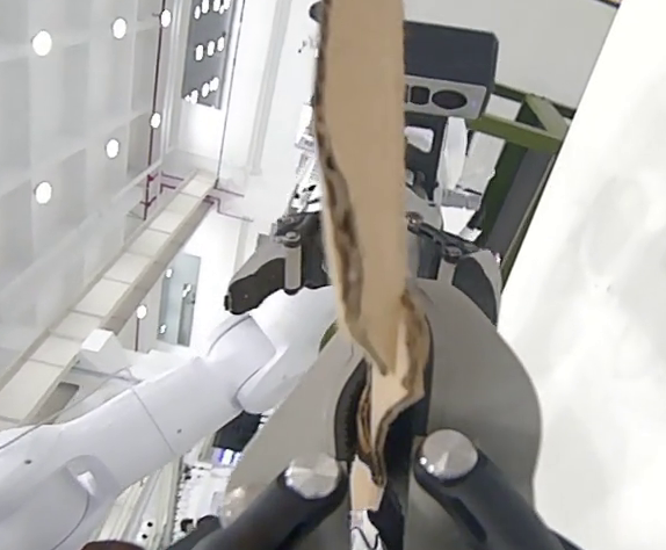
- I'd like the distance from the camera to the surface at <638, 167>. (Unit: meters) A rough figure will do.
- 0.4 m
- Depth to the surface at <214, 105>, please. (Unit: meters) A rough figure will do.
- 7.5 m
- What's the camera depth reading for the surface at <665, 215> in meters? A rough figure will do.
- 0.4 m
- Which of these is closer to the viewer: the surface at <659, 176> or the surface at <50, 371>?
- the surface at <659, 176>
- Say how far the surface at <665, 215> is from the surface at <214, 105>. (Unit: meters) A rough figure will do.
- 7.7 m
